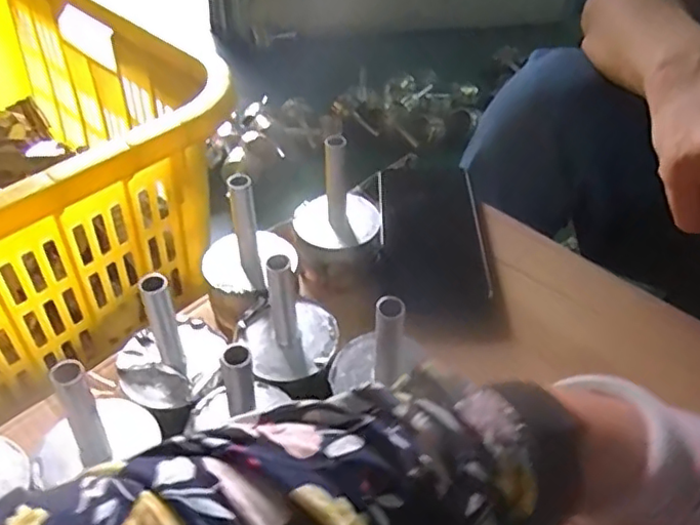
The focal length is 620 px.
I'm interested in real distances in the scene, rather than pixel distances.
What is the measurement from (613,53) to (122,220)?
0.436 meters

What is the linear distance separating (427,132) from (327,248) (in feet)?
2.514

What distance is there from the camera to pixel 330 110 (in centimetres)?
118.3

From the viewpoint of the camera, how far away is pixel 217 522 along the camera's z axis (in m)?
0.165

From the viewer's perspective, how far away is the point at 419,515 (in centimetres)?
19.2

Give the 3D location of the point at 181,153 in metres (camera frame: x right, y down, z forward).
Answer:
(-0.146, -0.095, 0.541)

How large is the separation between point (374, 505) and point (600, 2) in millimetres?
462

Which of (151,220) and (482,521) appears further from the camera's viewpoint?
(151,220)

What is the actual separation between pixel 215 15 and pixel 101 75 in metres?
0.779

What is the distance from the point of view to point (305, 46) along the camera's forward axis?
4.529 ft

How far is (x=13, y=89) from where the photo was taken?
91.8 centimetres

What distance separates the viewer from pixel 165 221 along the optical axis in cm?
62.0

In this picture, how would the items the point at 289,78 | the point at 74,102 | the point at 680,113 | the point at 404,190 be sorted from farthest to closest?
the point at 289,78
the point at 74,102
the point at 404,190
the point at 680,113

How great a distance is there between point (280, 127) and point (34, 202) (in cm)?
73.1

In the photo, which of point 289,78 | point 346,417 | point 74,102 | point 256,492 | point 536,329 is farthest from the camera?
point 289,78

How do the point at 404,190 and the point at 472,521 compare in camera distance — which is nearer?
the point at 472,521

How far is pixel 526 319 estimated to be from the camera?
429 mm

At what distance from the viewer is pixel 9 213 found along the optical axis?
444 mm

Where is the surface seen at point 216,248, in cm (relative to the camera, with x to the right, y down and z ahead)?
(-9.0, -0.9, 41.9)

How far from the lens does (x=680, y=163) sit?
1.086 feet

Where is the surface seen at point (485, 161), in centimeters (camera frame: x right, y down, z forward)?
(11.6, -8.7, 53.7)

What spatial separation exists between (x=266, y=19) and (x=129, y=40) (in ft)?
2.580

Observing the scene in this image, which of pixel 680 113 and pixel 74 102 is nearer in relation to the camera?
pixel 680 113
